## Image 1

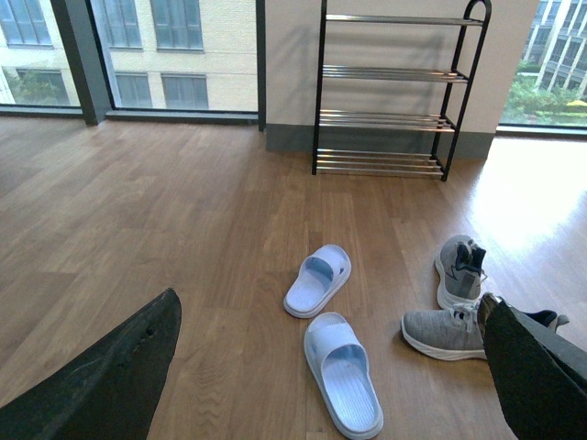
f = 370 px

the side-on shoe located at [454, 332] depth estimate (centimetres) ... 66.8
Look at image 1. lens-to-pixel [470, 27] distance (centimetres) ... 125.1
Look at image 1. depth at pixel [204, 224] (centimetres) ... 104.3
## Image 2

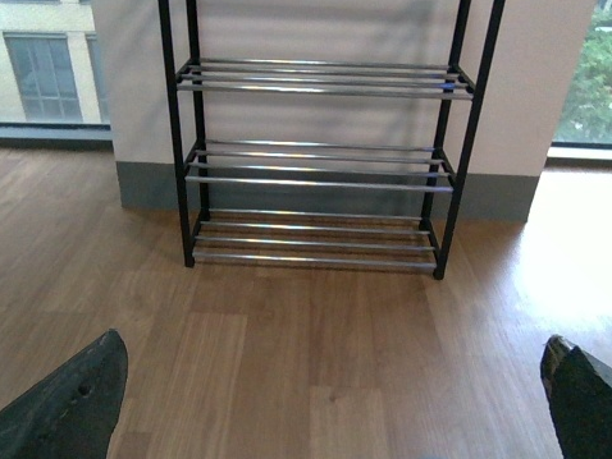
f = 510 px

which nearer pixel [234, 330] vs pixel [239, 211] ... pixel [234, 330]
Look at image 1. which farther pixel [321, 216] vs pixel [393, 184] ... pixel [393, 184]
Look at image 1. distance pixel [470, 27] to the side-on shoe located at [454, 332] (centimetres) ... 109.9
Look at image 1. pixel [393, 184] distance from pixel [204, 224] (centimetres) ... 66.2
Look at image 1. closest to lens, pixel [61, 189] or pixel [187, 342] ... pixel [187, 342]
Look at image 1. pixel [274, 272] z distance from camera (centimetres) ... 86.0
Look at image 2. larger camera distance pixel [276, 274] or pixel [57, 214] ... pixel [57, 214]
